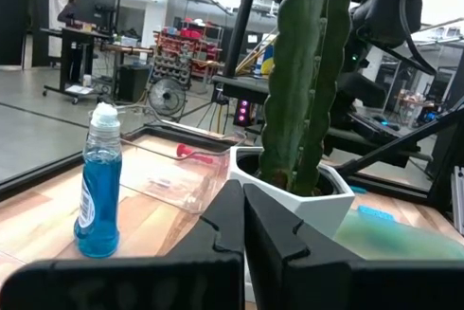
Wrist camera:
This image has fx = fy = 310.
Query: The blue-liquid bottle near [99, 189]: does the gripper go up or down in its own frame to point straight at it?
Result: Down
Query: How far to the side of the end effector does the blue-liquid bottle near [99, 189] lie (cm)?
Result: Left by 13.0 centimetres
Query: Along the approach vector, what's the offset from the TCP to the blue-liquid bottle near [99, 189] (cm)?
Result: 17.9 centimetres
